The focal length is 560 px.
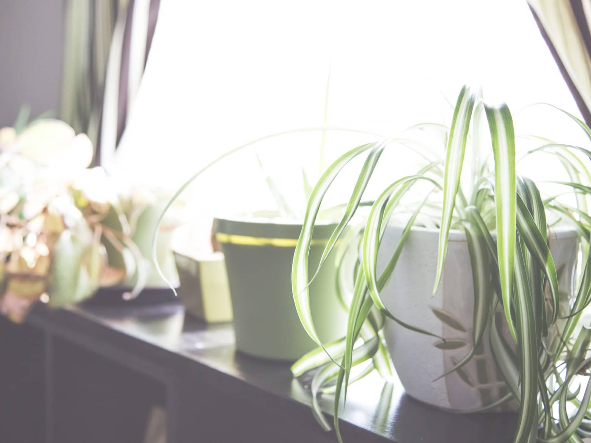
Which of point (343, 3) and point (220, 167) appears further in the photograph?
point (220, 167)

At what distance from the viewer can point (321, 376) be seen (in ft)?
1.85

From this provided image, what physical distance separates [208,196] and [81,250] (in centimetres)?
44

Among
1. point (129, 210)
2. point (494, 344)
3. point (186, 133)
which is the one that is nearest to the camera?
point (494, 344)

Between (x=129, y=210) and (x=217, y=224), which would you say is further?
(x=129, y=210)

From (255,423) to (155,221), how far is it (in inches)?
16.1

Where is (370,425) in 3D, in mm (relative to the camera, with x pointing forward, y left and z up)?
(508, -67, -184)

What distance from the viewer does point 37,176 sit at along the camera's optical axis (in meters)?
0.90

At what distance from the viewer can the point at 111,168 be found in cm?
138

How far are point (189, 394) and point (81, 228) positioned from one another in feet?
1.13

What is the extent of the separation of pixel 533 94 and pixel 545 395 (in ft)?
1.87

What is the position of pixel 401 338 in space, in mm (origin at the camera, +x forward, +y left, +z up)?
(539, -101, -112)

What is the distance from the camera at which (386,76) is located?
39.9 inches

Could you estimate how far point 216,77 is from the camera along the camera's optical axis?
1.41 metres

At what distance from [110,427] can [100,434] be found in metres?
0.03

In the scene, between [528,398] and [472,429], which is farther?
[472,429]

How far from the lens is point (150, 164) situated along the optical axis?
5.32 ft

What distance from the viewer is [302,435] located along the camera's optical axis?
2.21ft

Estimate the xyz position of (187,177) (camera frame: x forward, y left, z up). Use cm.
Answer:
(139, 27, 11)

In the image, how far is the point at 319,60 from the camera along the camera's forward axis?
3.55 ft

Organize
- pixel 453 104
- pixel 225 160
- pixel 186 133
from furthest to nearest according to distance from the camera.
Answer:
pixel 186 133 > pixel 225 160 > pixel 453 104

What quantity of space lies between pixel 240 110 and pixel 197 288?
612mm

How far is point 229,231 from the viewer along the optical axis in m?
0.66
